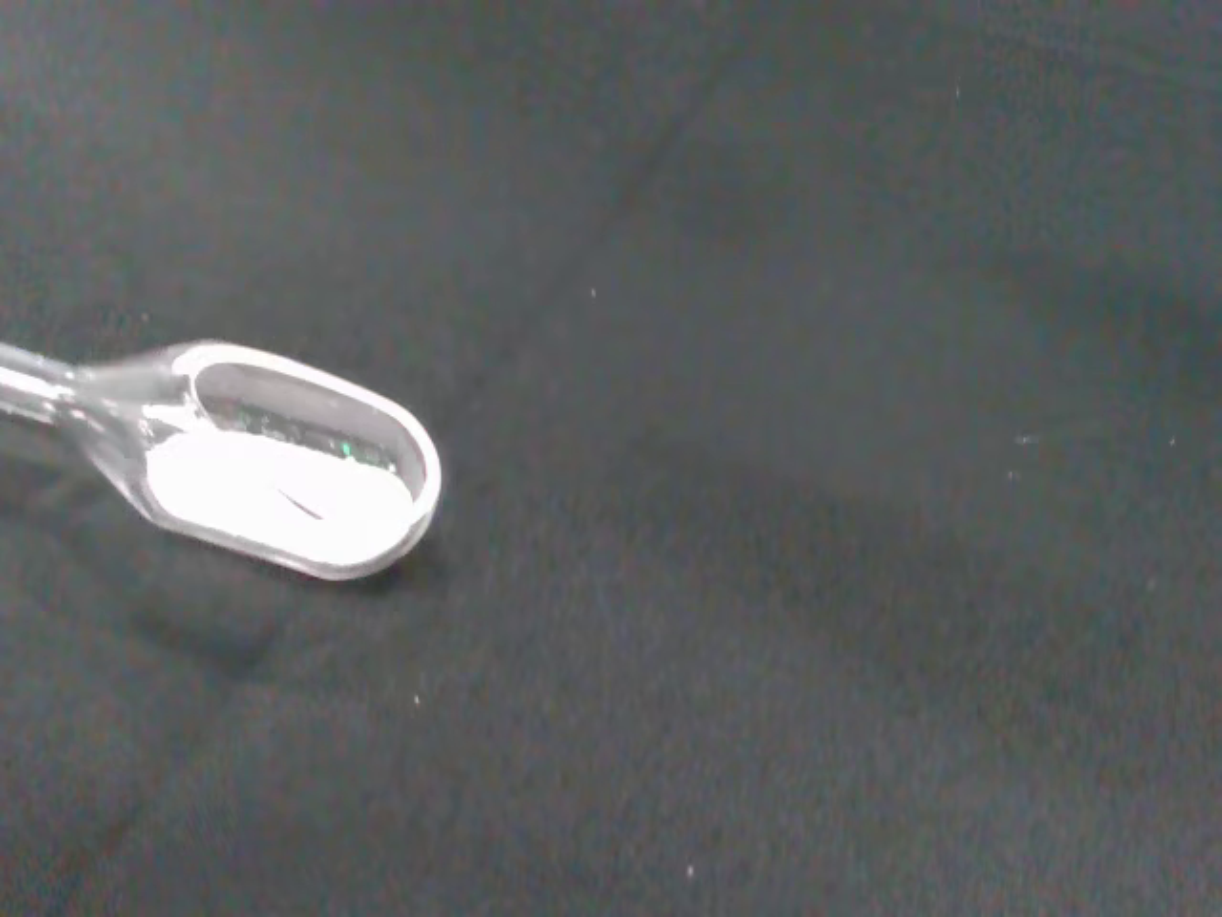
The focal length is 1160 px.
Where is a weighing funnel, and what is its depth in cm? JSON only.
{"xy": [287, 478], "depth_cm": 21.4}
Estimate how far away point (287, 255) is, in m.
0.289
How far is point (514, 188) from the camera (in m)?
0.326
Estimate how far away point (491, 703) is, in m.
0.201
